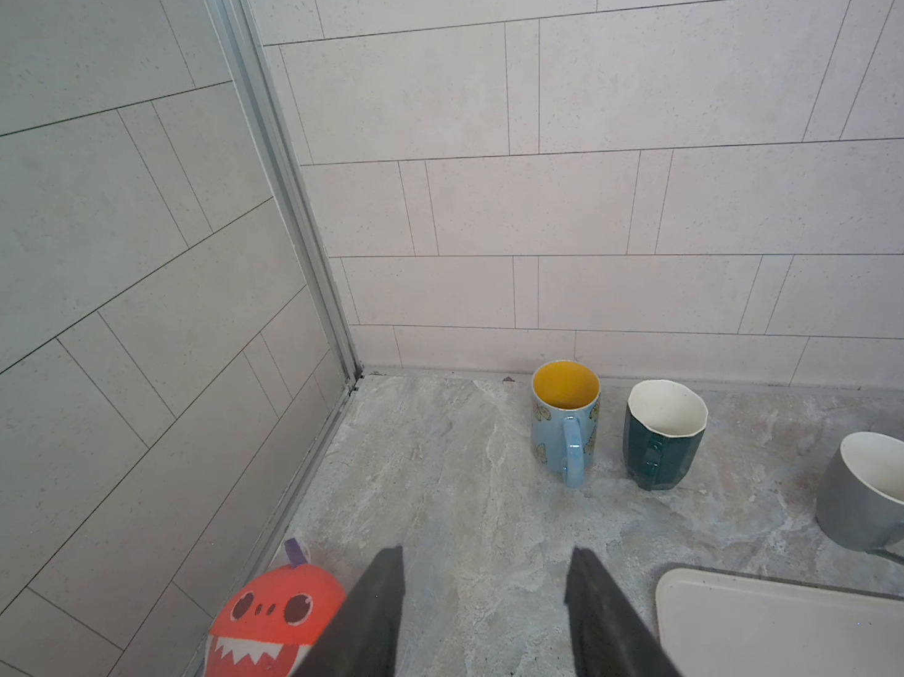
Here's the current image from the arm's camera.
State the up/down offset of the red plush toy at pixel 277,615 from the gripper's pointing line in the gripper's frame.
10.6 inches down

How far left or right of the fingertips is the red plush toy at pixel 277,615?
6.7 inches left

would 4 inches of forward travel leave the gripper short of the red plush toy at pixel 277,615
Yep

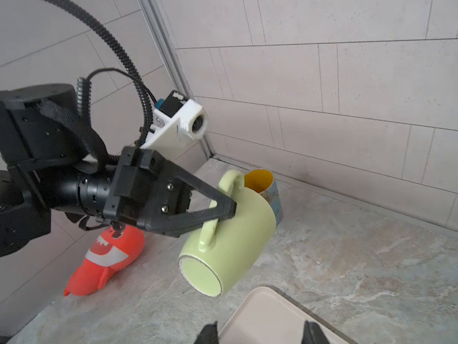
How far left or right of the fingertips is the handle at pixel 229,179?
1.1 inches left

would 3 inches of forward travel leave the gripper short of the handle at pixel 229,179
Yep

